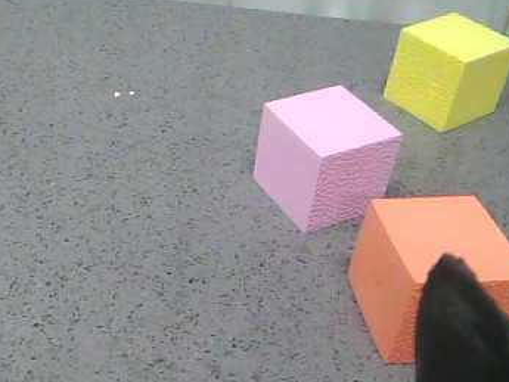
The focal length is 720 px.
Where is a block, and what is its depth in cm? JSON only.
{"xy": [452, 64], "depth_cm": 51.9}
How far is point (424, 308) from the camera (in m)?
0.100
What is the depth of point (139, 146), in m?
0.511
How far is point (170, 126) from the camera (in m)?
0.534
